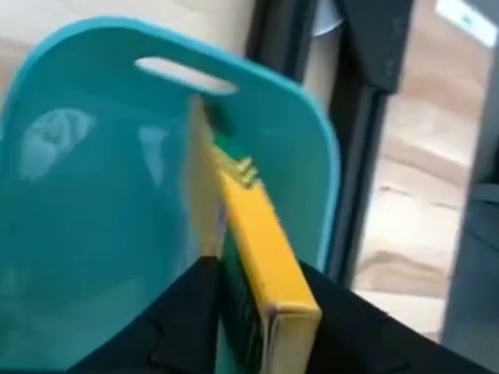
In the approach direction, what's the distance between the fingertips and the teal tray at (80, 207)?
about 62 mm

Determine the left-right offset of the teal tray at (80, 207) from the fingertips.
left 55 mm

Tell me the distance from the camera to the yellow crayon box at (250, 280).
about 83 mm

